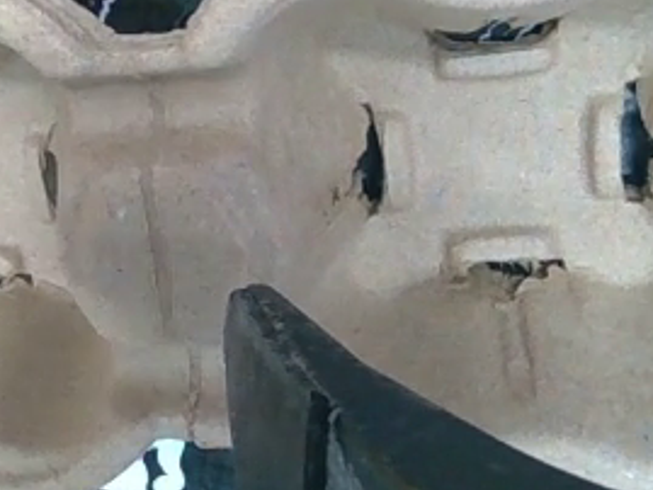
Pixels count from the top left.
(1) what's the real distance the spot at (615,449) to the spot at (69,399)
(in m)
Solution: ~0.095m
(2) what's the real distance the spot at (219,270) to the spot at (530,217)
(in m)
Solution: ~0.067m
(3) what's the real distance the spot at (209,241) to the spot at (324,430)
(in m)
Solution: ~0.076m
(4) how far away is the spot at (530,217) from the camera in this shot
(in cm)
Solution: ~20.8cm
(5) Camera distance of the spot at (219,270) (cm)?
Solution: ~17.0cm
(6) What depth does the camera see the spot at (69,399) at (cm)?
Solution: ~19.8cm
